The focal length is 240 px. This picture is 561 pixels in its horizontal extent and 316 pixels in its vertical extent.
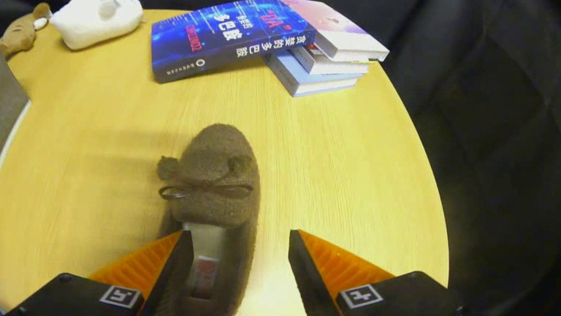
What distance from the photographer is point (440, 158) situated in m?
0.782

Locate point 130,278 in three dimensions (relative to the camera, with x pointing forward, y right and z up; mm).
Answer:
(78, -63, -64)

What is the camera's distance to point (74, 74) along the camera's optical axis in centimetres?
28.1

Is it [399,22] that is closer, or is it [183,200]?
[183,200]

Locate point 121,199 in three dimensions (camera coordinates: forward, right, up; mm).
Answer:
(223, -175, -57)

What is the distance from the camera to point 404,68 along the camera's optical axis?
786 mm

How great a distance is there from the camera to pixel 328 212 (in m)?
0.288

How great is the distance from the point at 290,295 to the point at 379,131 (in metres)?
0.325

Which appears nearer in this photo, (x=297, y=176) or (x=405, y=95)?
(x=297, y=176)

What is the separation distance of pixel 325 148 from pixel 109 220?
29.8 centimetres

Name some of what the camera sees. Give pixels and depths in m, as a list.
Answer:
- brown fuzzy shoe (211,175): 0.200 m
- wooden table (343,162): 0.337 m

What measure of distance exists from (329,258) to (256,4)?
1.581ft

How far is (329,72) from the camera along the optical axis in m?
0.383

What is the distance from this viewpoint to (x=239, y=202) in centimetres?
19.0

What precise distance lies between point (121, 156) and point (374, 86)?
1.603 feet

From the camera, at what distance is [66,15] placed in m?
0.220

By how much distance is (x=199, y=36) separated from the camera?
1.056 ft

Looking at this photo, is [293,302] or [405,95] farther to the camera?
[405,95]
